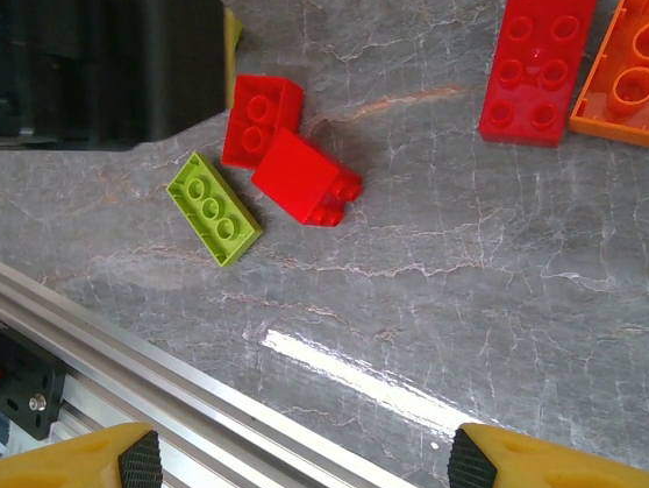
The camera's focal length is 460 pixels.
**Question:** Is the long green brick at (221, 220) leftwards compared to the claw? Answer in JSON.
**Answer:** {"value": true}

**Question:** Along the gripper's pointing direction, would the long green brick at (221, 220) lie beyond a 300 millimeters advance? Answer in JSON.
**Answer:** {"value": false}

